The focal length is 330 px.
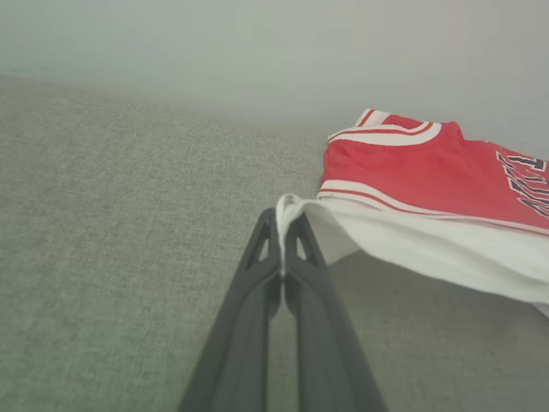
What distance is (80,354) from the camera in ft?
0.410

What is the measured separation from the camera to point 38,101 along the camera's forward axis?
0.229 meters

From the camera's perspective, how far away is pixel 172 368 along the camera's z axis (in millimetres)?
127

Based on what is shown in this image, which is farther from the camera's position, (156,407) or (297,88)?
(297,88)

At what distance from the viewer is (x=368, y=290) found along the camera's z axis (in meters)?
0.166

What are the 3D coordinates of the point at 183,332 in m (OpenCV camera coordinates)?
(-0.037, 0.051, 0.137)

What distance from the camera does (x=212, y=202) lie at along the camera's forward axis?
0.621 ft

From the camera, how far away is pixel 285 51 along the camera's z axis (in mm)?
364

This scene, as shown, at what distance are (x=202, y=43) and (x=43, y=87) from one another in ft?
0.606

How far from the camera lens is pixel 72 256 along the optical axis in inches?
5.97

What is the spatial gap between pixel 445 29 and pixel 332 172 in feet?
0.760

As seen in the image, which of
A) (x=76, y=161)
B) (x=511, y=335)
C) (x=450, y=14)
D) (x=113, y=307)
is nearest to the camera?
(x=113, y=307)

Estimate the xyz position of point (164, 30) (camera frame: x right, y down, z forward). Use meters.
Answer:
(-0.124, -0.199, 0.369)

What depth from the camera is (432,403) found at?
5.23 inches

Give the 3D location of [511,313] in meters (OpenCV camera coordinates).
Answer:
(0.128, 0.058, 0.171)

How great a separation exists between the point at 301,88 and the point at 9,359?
14.16 inches

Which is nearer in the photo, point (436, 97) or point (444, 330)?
point (444, 330)

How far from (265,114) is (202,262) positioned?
0.995 feet

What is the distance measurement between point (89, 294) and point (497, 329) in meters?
0.193

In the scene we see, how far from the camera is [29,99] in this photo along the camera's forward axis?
229 mm

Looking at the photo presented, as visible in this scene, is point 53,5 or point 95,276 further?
point 53,5

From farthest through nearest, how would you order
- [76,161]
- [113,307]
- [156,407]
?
1. [76,161]
2. [113,307]
3. [156,407]

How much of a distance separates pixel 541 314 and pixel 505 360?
1.91 inches
